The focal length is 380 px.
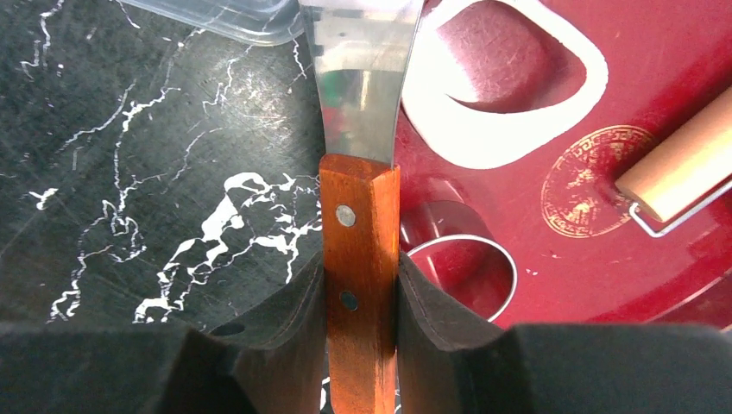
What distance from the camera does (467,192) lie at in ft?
0.666

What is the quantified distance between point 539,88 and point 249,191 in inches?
5.97

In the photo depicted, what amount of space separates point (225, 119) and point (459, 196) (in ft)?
0.409

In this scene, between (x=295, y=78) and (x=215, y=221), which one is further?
(x=215, y=221)

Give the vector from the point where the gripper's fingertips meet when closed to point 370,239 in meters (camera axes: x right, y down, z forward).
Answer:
(0.009, -0.010, -0.046)

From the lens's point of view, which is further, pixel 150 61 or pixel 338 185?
pixel 150 61

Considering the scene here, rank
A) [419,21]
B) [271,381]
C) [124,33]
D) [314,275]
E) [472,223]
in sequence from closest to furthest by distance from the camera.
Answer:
[271,381] < [419,21] < [314,275] < [124,33] < [472,223]

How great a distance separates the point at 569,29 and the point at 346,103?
10.8 centimetres

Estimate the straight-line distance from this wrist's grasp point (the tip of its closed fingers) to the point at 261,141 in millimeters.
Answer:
73

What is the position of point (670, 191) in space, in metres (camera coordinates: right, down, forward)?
(0.148, -0.009, 0.180)

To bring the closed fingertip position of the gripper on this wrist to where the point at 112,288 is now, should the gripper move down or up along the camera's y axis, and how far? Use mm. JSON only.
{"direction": "down", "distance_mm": 28}

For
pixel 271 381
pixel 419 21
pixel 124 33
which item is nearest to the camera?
pixel 271 381

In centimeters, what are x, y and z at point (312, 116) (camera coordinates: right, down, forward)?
(-2.5, -4.5, 17.7)

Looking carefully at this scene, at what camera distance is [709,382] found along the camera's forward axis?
3.1 centimetres

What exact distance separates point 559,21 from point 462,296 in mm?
152

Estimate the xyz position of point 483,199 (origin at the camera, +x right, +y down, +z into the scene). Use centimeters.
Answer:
(6.5, -0.6, 20.6)

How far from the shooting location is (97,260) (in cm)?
20.5

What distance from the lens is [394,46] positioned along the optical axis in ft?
0.280

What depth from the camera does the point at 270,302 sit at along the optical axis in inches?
3.63

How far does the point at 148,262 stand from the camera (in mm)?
209

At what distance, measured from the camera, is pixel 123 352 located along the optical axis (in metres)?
0.033

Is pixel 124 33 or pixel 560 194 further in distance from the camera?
pixel 560 194

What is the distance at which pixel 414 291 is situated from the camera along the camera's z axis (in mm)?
100

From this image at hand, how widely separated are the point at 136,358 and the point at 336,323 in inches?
3.71

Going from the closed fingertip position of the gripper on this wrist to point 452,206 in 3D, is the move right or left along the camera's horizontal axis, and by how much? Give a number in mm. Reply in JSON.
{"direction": "right", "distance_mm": 54}

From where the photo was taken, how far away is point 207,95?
0.167 metres

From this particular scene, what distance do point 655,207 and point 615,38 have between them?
0.084 m
